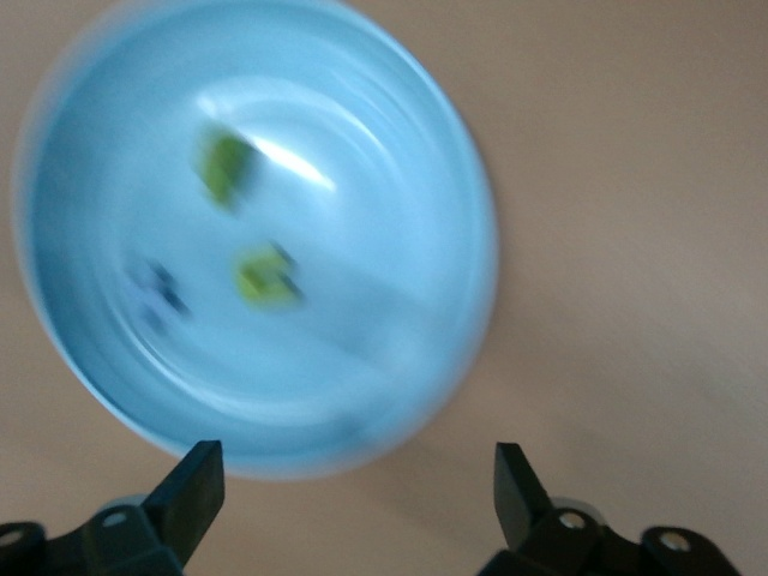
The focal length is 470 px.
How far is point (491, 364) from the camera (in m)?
0.215
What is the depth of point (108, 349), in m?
0.218
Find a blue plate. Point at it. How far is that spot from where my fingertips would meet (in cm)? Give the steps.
Where the fingertips would meet: pixel (358, 469), depth: about 16.4 cm
Blue plate: pixel (297, 321), depth: about 21.7 cm
Ahead = object depth - fingertip depth = 21.7 - 16.4 = 5.3 cm
Right of the fingertips: about -3.2 cm
Down from the fingertips: about -4.9 cm
Straight-line distance = sqrt(ahead^2 + right^2 + down^2) = sqrt(5.3^2 + (-3.2)^2 + (-4.9)^2) = 7.9 cm
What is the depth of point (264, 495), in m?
0.240
